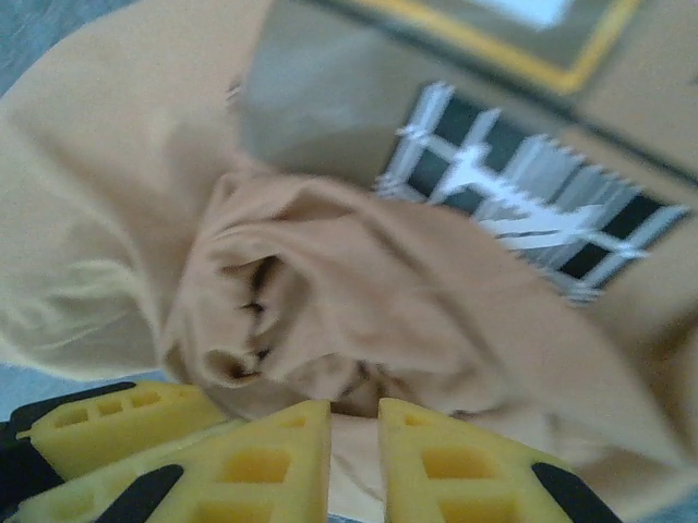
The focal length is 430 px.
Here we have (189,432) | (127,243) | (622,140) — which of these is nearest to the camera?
(622,140)

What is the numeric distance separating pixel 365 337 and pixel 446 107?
0.227 ft

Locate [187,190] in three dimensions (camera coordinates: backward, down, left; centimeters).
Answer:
(-17.2, -2.7, 6.7)

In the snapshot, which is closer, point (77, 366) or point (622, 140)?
point (622, 140)

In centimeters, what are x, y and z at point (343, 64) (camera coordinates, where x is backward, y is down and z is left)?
(-12.2, -5.6, 0.3)

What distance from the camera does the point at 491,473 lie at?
6.8 centimetres

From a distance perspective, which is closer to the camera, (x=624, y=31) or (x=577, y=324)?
(x=624, y=31)

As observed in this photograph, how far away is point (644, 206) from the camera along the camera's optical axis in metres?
0.11

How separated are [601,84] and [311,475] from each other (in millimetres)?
106

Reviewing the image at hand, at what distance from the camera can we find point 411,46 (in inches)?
4.48

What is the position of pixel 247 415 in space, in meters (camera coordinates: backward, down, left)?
(-0.163, 0.060, 0.041)

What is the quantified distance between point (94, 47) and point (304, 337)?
128 mm

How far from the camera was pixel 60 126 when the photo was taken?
0.585 ft

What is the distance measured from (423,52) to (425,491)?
0.10 meters

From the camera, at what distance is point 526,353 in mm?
122

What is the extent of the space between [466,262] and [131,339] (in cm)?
18.6

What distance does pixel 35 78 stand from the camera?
0.558 feet

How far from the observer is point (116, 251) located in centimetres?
18.6

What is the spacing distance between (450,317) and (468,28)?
0.256 feet

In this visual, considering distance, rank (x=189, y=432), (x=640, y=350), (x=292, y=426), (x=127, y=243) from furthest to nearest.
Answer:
1. (x=127, y=243)
2. (x=189, y=432)
3. (x=640, y=350)
4. (x=292, y=426)

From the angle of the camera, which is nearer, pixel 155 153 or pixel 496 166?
pixel 496 166

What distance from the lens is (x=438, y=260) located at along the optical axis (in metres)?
0.12

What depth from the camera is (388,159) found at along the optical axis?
13.0 centimetres
